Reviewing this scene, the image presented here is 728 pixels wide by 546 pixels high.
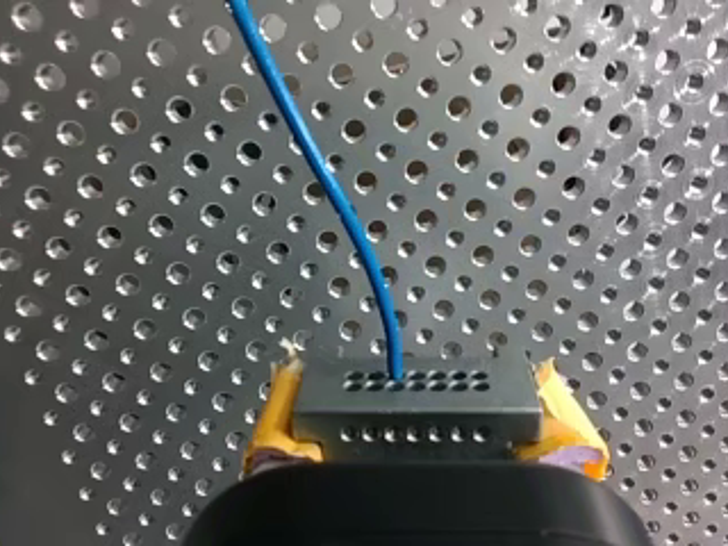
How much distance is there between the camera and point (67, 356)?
287 mm

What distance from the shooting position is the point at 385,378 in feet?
0.42

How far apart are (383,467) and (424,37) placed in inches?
7.77

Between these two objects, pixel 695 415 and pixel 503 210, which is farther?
pixel 695 415

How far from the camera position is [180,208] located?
0.27 meters

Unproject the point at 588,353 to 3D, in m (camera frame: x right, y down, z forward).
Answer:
(0.099, 0.036, 0.296)

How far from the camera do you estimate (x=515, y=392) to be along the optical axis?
0.396 feet

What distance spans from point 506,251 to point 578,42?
0.08 meters

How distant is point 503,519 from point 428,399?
0.04 meters

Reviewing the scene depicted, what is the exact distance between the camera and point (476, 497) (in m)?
0.08

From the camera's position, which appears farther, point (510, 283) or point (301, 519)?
point (510, 283)

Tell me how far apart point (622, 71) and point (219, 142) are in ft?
0.50

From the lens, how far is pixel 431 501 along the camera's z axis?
0.08m

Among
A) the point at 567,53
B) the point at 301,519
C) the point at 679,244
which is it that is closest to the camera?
the point at 301,519

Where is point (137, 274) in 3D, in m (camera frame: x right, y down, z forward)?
(-0.089, 0.001, 0.276)

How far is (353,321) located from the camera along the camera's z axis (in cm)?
28.9

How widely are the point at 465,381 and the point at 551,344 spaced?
0.18 m

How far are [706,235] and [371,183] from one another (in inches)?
5.54

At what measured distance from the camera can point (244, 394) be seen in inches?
11.67

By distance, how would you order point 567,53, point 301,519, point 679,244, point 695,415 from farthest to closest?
point 695,415
point 679,244
point 567,53
point 301,519

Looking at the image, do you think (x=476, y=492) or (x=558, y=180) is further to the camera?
(x=558, y=180)

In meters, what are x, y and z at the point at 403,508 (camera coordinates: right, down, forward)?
(0.005, 0.027, 0.079)

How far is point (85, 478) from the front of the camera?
308mm
